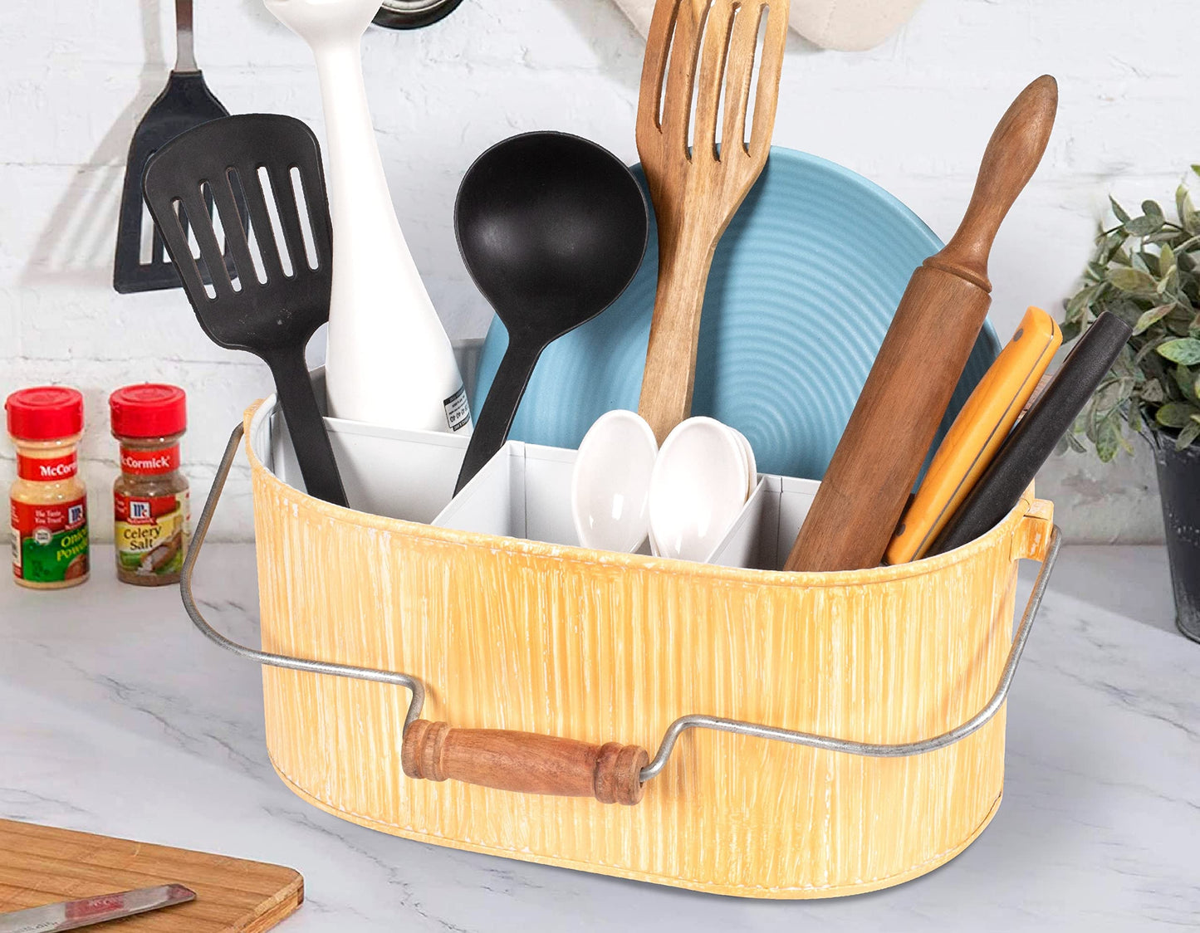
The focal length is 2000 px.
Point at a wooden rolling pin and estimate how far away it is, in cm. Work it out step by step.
Pixel: (921, 359)
Edge pixels: (827, 568), (1046, 75)
Size in the image = √((1046 - 827)² + (568 - 75)²) = 539 px
True size ≈ 24.1 cm
Depth = focal length · true size / size in the image = 2000 · 24.1 / 539 = 89.4 cm
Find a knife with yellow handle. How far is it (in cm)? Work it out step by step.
Pixel: (976, 434)
Edge pixels: (897, 561), (1050, 317)
Size in the image = √((1050 - 897)² + (561 - 317)²) = 288 px
True size ≈ 12.8 cm
Depth = focal length · true size / size in the image = 2000 · 12.8 / 288 = 88.9 cm
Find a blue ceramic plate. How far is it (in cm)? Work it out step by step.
Pixel: (757, 320)
Edge pixels: (477, 410), (941, 245)
Size in the image = √((941 - 477)² + (410 - 245)²) = 492 px
True size ≈ 26.1 cm
Depth = focal length · true size / size in the image = 2000 · 26.1 / 492 = 106.1 cm
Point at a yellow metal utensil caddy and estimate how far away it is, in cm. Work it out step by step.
Pixel: (639, 669)
Edge pixels: (194, 622), (998, 735)
Size in the image = √((998 - 194)² + (735 - 622)²) = 812 px
True size ≈ 35.6 cm
Depth = focal length · true size / size in the image = 2000 · 35.6 / 812 = 87.7 cm
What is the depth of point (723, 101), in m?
1.029
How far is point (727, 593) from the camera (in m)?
0.838
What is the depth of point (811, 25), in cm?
114.8
